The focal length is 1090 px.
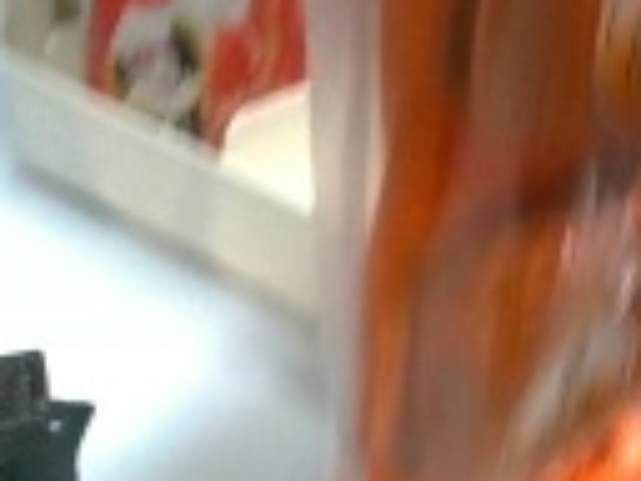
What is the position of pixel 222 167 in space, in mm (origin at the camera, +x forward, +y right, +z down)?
(368, -31, -23)

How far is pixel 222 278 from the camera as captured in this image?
15.91 inches

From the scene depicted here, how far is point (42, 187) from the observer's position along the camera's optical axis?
43.7cm

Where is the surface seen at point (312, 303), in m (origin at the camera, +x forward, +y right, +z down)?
(0.382, -0.002, 0.022)

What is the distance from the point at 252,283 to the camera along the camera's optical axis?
39.6 cm

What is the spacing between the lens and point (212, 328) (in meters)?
0.379

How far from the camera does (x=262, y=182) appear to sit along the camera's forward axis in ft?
1.186

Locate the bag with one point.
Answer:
[603,202]

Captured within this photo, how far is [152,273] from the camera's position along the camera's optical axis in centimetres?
40.2

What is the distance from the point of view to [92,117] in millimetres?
395

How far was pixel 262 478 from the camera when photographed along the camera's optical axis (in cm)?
32.4
